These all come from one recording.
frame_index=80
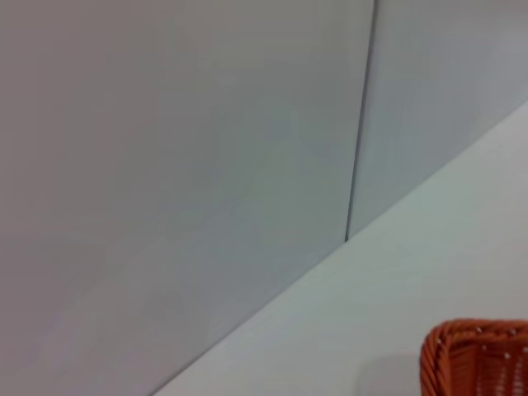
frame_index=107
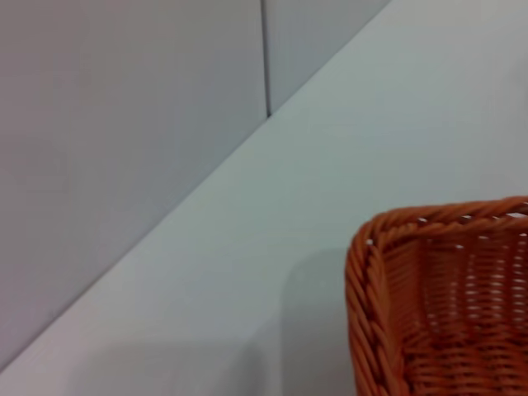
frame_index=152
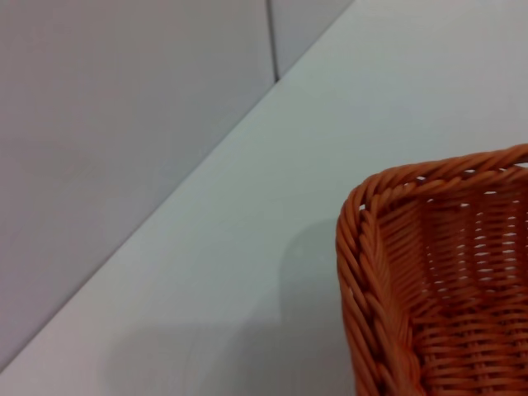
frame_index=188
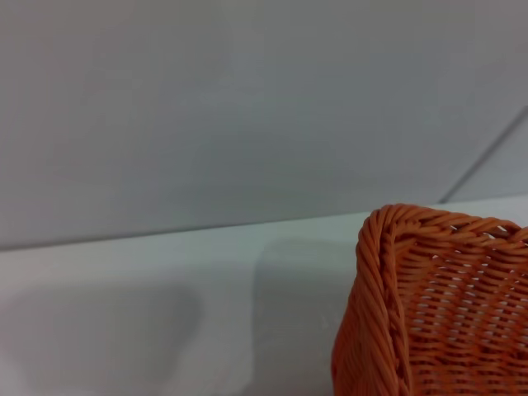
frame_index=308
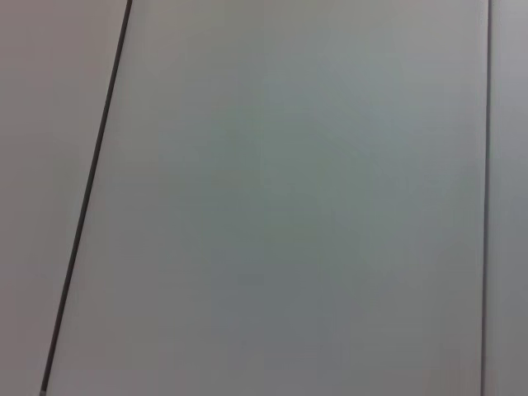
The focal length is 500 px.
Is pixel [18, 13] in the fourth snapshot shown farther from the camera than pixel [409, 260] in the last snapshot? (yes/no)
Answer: No
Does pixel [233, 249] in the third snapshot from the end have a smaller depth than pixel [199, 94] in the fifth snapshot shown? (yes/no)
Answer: Yes
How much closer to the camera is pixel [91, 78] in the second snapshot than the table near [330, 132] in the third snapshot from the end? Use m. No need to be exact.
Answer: 0.11 m
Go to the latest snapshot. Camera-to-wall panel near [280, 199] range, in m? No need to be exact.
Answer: 0.42 m
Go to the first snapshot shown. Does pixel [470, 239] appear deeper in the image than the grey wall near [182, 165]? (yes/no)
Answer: Yes
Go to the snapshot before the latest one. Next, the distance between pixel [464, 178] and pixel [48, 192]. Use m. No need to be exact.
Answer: 0.31 m
